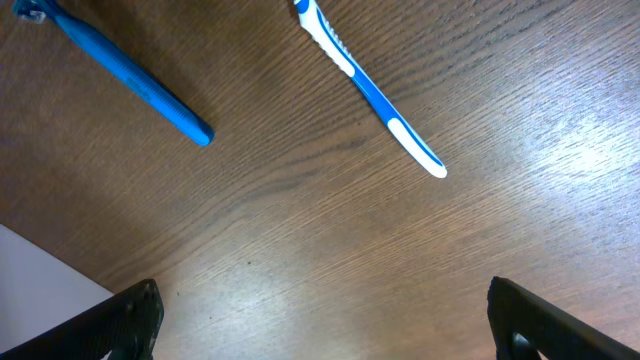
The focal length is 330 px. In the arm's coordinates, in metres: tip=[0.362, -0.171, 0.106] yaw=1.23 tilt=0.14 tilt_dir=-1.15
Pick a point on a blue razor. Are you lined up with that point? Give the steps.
Blue razor: at (136, 79)
Spot straight below the gripper: (337, 141)
Gap right in the picture ≈ -0.109 m
Gap up in the picture ≈ 0.037 m
Picture right, in the arm's axes = (cos(yaw), sin(yaw)) = (cos(1.23), sin(1.23)) = (0.334, 0.942)
Picture up, in the arm's axes = (-sin(yaw), cos(yaw)) = (-0.942, 0.334)
Move = gap right × picture right + gap up × picture up = -0.109 × (0.334, 0.942) + 0.037 × (-0.942, 0.334) = (-0.071, -0.090) m
Goal = tip + move = (0.362, -0.171) + (-0.071, -0.090) = (0.291, -0.261) m
Distance to move = √((-0.071)² + (-0.090)²) = 0.115 m
Lined up (within 0.02 m)? 0.115 ≥ 0.02, so no
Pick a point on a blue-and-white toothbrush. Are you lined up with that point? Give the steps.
Blue-and-white toothbrush: at (314, 23)
Spot straight below the gripper: (337, 141)
Gap right in the picture ≈ -0.013 m
Gap up in the picture ≈ 0.066 m
Picture right, in the arm's axes = (cos(yaw), sin(yaw)) = (cos(1.23), sin(1.23)) = (0.334, 0.942)
Picture up, in the arm's axes = (-sin(yaw), cos(yaw)) = (-0.942, 0.334)
Move = gap right × picture right + gap up × picture up = -0.013 × (0.334, 0.942) + 0.066 × (-0.942, 0.334) = (-0.067, 0.010) m
Goal = tip + move = (0.362, -0.171) + (-0.067, 0.010) = (0.295, -0.161) m
Distance to move = √((-0.067)² + 0.010²) = 0.068 m
Lined up (within 0.02 m)? 0.068 ≥ 0.02, so no
